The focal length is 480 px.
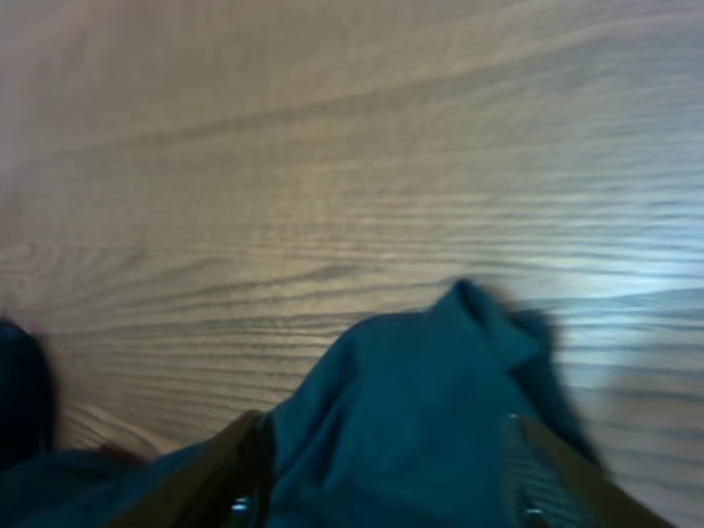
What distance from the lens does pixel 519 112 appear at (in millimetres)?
204

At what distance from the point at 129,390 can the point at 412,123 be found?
26.7cm

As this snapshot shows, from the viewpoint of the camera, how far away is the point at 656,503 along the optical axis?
157mm

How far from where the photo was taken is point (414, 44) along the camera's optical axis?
0.241 metres

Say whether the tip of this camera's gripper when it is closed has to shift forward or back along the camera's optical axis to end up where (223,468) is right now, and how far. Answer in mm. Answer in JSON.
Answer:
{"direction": "back", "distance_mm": 22}

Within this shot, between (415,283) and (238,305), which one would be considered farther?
(238,305)

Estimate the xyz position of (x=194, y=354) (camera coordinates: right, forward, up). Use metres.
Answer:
(-0.099, 0.309, -0.057)

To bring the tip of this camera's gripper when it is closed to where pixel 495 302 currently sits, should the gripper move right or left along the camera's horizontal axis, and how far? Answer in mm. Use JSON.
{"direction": "right", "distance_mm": 54}

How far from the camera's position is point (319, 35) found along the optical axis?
282 mm

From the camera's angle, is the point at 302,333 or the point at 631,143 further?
the point at 302,333

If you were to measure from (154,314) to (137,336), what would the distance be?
24 mm

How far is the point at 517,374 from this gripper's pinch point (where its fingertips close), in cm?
11.1

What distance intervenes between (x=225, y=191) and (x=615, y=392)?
0.247 metres

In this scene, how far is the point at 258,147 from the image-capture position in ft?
0.980

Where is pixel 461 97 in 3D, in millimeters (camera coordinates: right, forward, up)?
(52, 222, 79)

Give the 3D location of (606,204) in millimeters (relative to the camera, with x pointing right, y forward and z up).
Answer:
(99, 179, 23)

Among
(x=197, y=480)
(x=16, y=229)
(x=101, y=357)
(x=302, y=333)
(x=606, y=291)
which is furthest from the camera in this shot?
(x=16, y=229)

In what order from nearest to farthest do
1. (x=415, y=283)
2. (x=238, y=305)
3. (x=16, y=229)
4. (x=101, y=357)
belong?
1. (x=415, y=283)
2. (x=238, y=305)
3. (x=101, y=357)
4. (x=16, y=229)

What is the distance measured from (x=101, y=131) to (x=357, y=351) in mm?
326

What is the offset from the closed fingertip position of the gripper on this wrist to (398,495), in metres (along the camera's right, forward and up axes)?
(0.014, 0.114, -0.067)

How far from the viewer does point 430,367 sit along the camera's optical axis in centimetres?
20.4

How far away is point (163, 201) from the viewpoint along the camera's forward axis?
350mm

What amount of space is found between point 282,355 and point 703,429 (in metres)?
0.194

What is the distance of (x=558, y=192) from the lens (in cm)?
19.0

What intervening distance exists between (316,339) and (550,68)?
171mm

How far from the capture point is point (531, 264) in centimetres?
19.3
